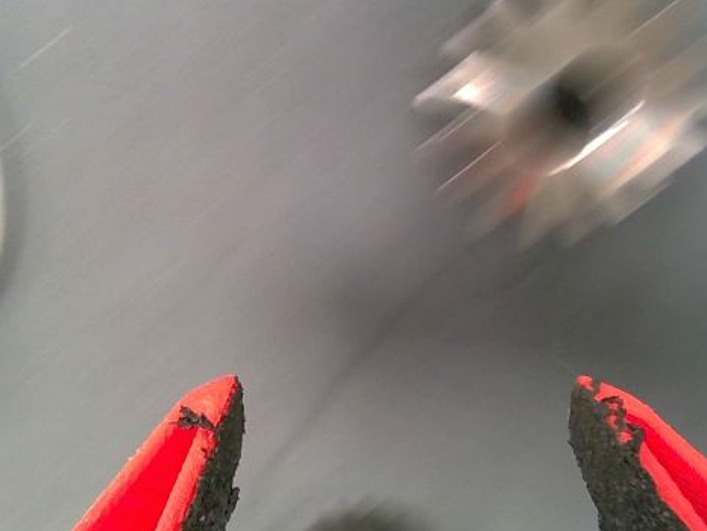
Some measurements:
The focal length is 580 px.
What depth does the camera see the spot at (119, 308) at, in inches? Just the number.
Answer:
6.4
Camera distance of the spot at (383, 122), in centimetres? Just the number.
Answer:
13.7
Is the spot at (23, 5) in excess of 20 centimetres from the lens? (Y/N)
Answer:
N
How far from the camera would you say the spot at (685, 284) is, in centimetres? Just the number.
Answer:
15.7
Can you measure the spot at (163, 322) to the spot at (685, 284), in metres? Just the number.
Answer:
0.144
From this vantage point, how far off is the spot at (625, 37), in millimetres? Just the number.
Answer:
125
